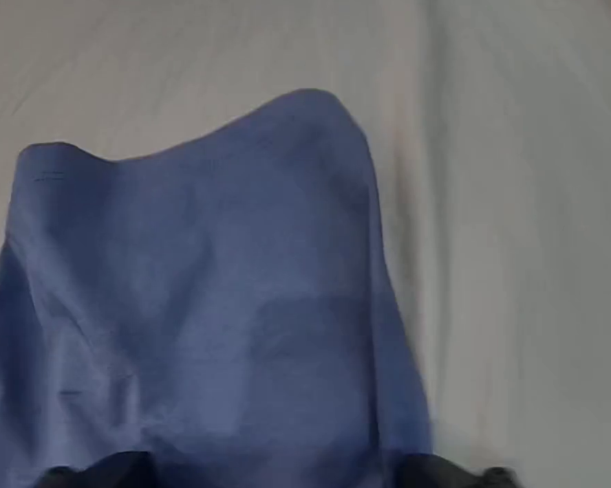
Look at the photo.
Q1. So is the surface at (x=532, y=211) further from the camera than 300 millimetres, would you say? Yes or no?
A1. No.

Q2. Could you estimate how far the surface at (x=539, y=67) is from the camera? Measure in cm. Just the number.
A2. 19.8

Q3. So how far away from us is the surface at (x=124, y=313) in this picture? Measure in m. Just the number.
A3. 0.164

